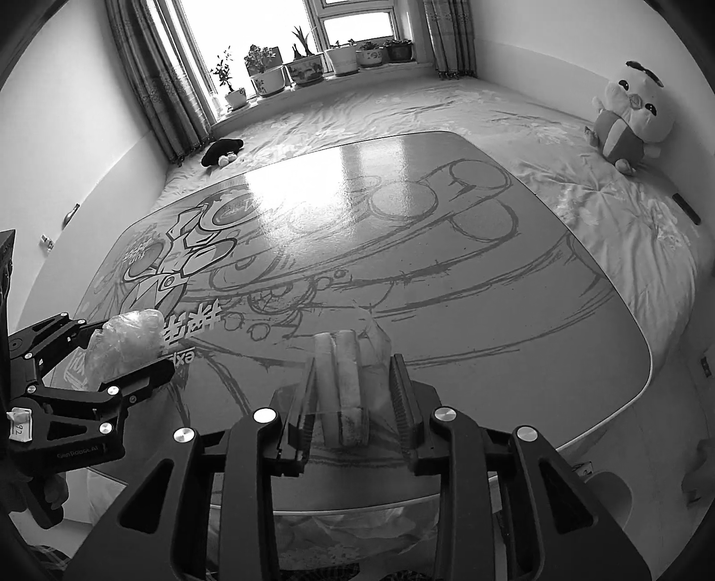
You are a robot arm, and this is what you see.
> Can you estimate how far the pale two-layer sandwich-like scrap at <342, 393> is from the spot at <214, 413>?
Looks like 8.4 cm.
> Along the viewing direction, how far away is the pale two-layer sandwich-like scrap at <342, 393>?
It's roughly 10.2 cm from the lens.
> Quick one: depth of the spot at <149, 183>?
It's roughly 100.2 cm from the lens.
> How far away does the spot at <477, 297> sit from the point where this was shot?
Approximately 14.8 cm.
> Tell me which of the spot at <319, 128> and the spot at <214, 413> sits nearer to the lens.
The spot at <214, 413> is closer to the camera.
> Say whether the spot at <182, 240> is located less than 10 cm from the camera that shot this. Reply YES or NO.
NO
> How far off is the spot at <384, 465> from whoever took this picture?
Depth: 10.3 cm.
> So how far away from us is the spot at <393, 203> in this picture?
That's 22.1 cm.
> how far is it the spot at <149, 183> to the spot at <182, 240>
Roughly 122.9 cm in a straight line.
